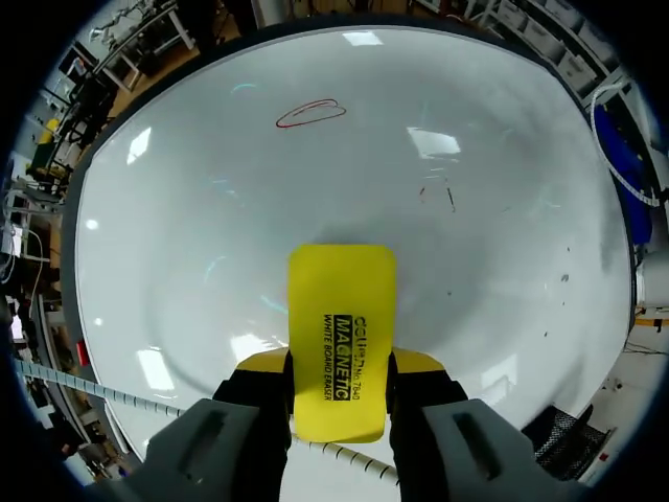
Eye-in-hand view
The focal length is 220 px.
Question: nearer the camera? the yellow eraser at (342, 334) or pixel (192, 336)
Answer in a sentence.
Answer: That's the yellow eraser at (342, 334).

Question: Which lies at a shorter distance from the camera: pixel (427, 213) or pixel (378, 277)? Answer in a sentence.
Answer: Pixel (378, 277) is in front.

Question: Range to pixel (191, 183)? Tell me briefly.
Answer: Roughly 13 cm.

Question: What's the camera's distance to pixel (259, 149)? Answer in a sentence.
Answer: It's about 13 cm away.

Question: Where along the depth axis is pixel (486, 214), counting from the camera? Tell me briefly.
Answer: Depth: 12 cm.

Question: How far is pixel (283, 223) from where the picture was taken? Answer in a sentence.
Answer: The depth is 13 cm.

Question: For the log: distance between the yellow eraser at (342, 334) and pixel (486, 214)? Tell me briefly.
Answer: About 12 cm.

